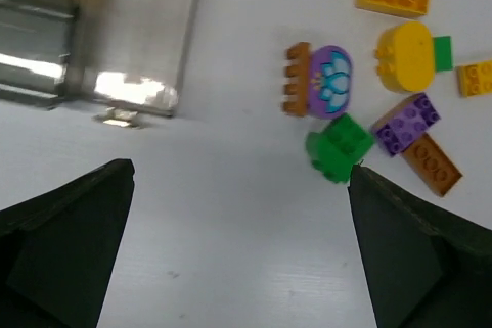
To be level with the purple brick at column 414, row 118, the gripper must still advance 0.16 m.
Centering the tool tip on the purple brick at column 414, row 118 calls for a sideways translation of 0.15 m to the right.
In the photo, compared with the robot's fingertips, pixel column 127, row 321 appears lower.
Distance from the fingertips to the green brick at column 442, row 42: 0.29 m.
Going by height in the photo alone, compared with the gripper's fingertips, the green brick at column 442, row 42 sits higher.
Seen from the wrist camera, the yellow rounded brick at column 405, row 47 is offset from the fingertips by 0.14 m to the right.
